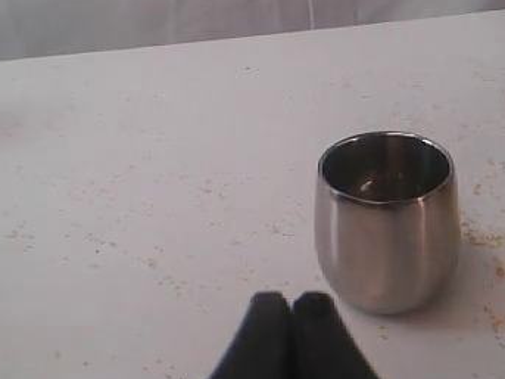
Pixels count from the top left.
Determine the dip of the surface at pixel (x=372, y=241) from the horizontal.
89°
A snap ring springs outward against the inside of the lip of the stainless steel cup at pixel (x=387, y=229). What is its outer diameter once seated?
6.0 centimetres
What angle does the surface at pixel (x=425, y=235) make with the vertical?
5°
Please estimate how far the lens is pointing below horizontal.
32°
